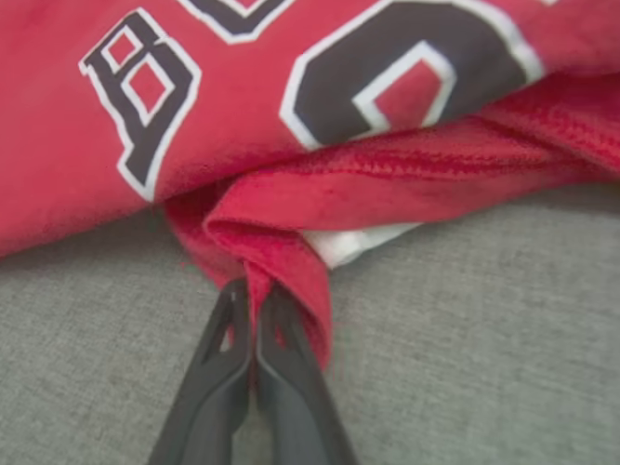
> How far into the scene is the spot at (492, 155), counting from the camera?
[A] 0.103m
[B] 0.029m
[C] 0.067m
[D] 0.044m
A
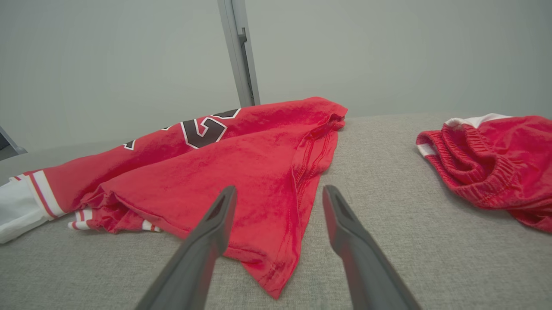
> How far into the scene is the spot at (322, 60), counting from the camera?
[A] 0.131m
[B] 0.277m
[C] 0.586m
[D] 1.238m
C
